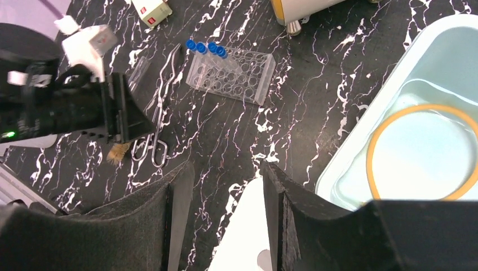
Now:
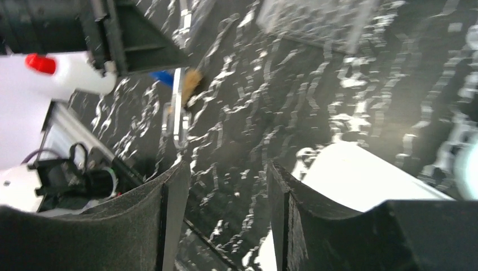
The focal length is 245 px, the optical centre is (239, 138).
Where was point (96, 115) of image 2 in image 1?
[36, 169]
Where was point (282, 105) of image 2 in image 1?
[213, 149]
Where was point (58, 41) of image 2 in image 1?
moved
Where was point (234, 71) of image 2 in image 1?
[169, 122]
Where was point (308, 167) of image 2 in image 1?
[237, 200]
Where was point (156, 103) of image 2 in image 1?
[100, 153]
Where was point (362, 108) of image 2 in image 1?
[272, 148]
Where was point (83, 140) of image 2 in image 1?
[21, 196]
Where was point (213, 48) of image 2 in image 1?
[151, 102]
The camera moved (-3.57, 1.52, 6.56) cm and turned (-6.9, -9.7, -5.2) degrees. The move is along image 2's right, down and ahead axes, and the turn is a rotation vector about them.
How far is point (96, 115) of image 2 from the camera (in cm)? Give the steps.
Same point in image 1: (36, 169)
Lens distortion: small
Corrected for the turn = (36, 169) rotated by (6.9, 9.7, 5.2) degrees = (98, 123)
Shift in y = 123 - 115 = 8 px, too small to triangulate
Depth ≈ 56.1 cm
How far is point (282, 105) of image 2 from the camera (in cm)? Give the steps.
Same point in image 1: (213, 149)
Lens distortion: small
Corrected for the turn = (213, 149) rotated by (6.9, 9.7, 5.2) degrees = (255, 119)
Shift in x = 255 - 282 = -27 px
Pixels from centre = 255 - 239 = 16 px
Depth = (focal length · move right - pixels from centre · move ahead) / shift = (245 · (-3.57) - 16 · 6.56) / (-27) = (-874.65 - 104.96) / (-27) = -979.61 / (-27) = 36.3 cm
